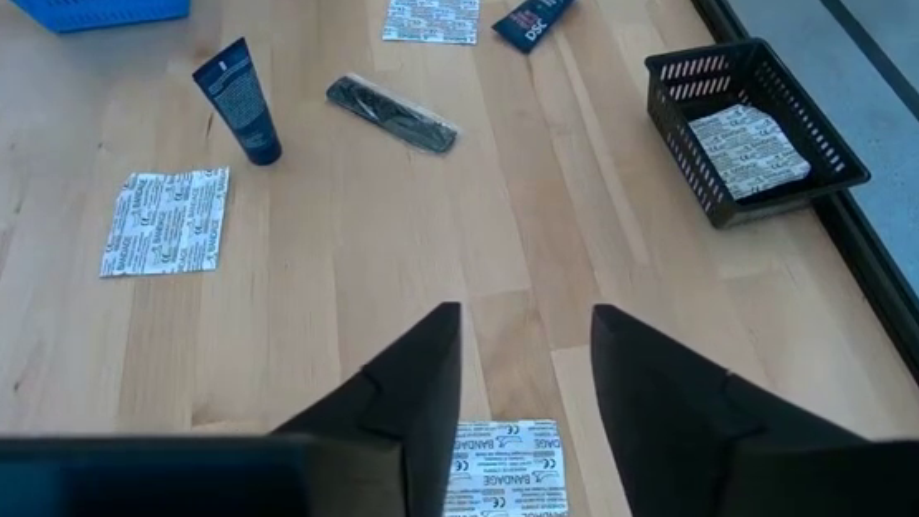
Operator: Rotate the picture 90 degrees anticlockwise: which edge, bottom or top, is the dark blue tube at <227, 80> now closer to?
Robot: bottom
Operator: To bring the dark blue tube at <227, 80> and the gripper together by moving only the gripper, which way should it go in the camera view: right or left?
Robot: left
